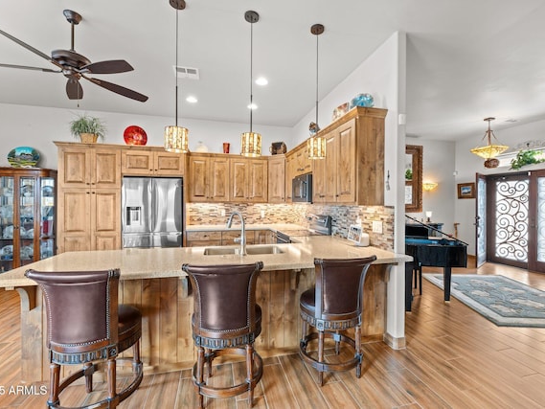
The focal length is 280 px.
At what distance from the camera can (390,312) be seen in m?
2.70

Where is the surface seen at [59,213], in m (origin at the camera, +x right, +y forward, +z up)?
(-3.35, 4.52, -0.13)

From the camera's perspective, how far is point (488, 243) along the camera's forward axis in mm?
6518

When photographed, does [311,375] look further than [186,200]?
No

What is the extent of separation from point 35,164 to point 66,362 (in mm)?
4673

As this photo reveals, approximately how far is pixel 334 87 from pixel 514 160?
466 centimetres

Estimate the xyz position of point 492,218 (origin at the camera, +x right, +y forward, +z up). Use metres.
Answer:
(5.32, 6.40, -0.34)

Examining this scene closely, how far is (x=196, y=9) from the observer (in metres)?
2.45

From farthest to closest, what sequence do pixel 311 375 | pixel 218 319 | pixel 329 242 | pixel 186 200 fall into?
pixel 186 200, pixel 329 242, pixel 311 375, pixel 218 319

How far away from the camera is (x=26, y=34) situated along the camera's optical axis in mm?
2887

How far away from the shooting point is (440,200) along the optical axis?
7207 millimetres

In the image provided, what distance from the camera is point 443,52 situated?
3056 mm

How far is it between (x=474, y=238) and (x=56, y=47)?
876cm

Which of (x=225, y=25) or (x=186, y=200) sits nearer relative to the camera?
(x=225, y=25)

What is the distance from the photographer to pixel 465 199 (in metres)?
6.98

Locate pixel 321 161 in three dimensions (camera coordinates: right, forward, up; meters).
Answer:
(0.66, 3.65, 0.58)

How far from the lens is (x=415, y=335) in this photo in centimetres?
289

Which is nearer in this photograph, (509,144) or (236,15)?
(236,15)

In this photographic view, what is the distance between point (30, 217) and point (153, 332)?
3999 millimetres

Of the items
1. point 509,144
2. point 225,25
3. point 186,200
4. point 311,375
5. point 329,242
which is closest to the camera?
point 311,375

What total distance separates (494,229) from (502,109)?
3014mm

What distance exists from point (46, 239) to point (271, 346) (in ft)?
14.7

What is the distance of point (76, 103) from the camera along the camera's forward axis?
487 centimetres
